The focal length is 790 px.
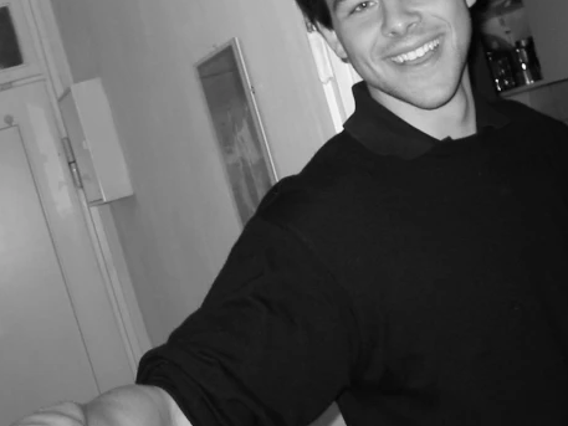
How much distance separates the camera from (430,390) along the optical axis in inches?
39.0

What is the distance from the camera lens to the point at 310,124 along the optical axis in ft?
4.94

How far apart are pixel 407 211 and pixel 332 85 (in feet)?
1.44

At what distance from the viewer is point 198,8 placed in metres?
1.85

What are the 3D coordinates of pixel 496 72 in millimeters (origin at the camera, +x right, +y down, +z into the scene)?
(896, -592, 3250)

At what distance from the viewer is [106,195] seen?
9.52 feet

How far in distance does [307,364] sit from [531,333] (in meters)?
0.33

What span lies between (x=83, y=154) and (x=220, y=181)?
1177mm

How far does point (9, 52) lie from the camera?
133 inches

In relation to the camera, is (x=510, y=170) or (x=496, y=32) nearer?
(x=510, y=170)

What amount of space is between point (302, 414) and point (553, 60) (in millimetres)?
2367

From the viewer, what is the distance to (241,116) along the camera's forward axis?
5.84ft

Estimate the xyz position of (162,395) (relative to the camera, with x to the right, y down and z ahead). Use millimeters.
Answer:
(-118, 178, 793)

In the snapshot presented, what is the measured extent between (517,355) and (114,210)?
2399 millimetres

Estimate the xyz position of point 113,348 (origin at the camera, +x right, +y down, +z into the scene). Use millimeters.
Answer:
(-710, 566, 3411)

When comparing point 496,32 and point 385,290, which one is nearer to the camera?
point 385,290

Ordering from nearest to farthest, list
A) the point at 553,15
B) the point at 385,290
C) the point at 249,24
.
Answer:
the point at 385,290 → the point at 249,24 → the point at 553,15

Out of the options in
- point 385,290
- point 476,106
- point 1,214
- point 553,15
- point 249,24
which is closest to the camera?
point 385,290

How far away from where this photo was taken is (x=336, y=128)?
140 cm

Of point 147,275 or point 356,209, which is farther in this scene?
point 147,275

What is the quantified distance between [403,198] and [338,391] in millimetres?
262

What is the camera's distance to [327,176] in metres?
1.03

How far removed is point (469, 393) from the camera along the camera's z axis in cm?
99
